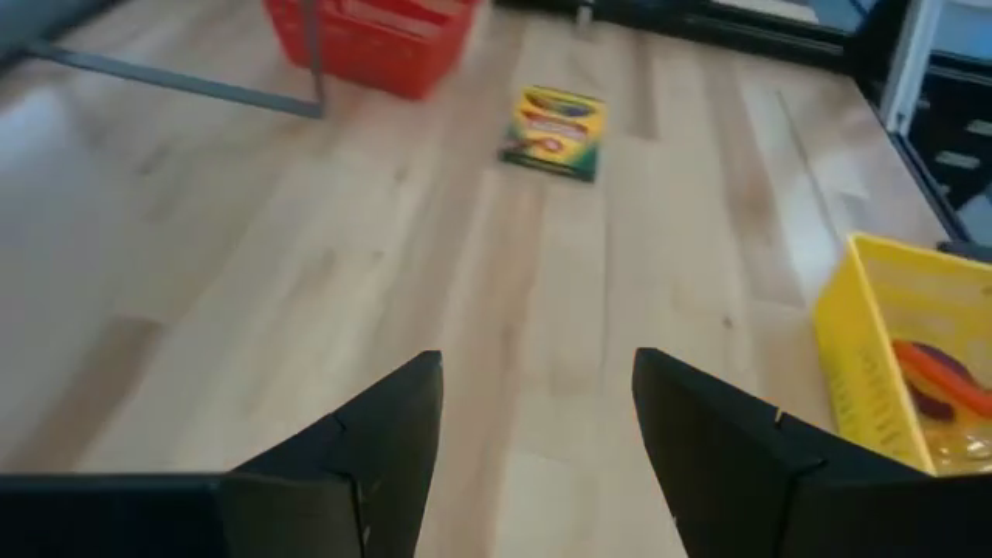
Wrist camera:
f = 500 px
Along the tool's pointing axis, how far past the tip is the yellow basket seen at column 907, row 293 (mm)?
Answer:
Counting only the direction the gripper points, the yellow basket seen at column 907, row 293 is ahead of the jaw tips by 182 mm.
The yellow basket seen at column 907, row 293 sideways from the fingers: how far (mm)?
Answer:
The left/right displacement of the yellow basket seen at column 907, row 293 relative to the tool tip is 234 mm right.
